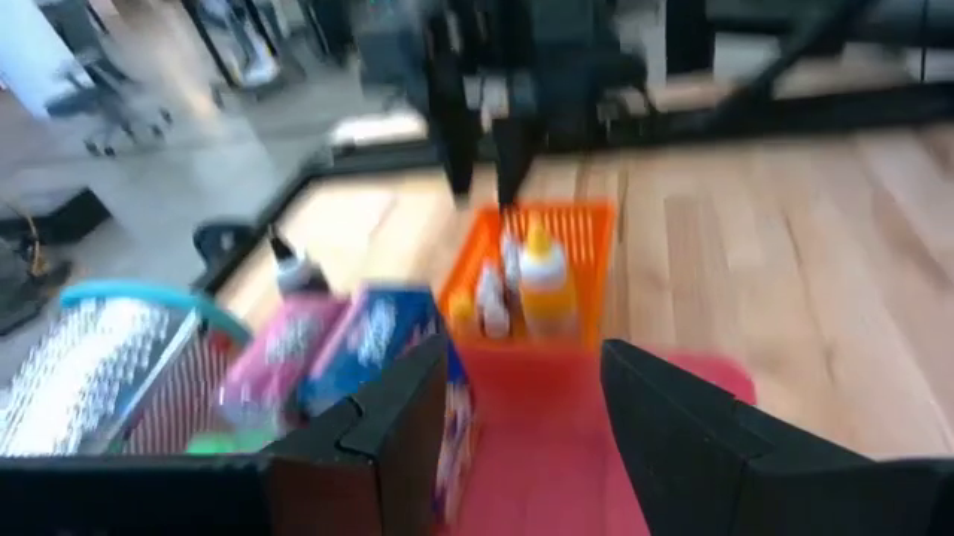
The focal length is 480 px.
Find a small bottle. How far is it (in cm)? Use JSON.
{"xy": [547, 292], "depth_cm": 28.8}
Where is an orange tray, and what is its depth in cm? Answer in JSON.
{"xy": [577, 222], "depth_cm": 39.5}
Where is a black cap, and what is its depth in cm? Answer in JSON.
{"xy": [283, 252], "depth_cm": 34.3}
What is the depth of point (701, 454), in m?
0.067
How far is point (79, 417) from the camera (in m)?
0.271
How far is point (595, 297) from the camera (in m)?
0.312
